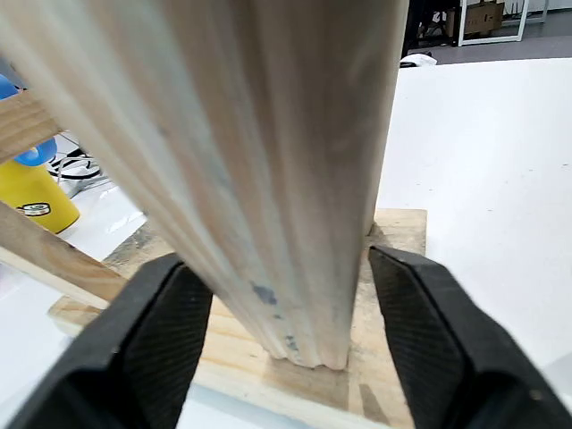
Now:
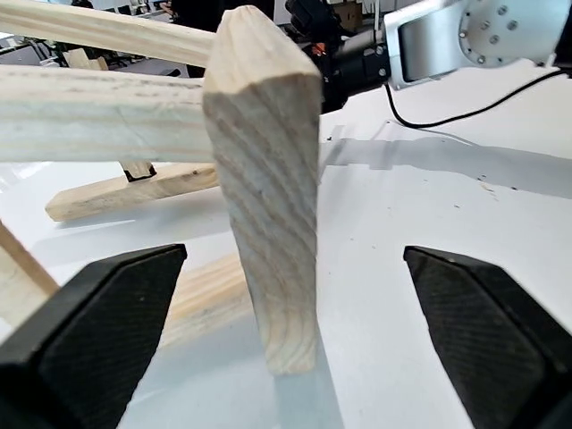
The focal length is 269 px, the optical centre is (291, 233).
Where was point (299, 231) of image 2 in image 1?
moved
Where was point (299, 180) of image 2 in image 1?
moved
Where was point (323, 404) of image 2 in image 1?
out of view
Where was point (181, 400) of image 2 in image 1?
out of view
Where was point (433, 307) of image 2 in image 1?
on the gripper
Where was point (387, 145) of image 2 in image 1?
out of view
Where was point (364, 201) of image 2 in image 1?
out of view
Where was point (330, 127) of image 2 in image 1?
out of view
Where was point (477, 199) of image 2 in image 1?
out of view
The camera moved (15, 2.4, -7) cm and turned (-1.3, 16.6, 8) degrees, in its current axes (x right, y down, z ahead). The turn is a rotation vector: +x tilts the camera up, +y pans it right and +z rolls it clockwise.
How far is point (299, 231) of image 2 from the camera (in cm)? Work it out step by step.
Match in image 1: it moved, so can't triangulate
Estimated depth ≈ 8.1 cm
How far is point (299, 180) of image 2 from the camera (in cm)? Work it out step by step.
Match in image 1: it moved, so can't triangulate
Estimated depth ≈ 7.0 cm
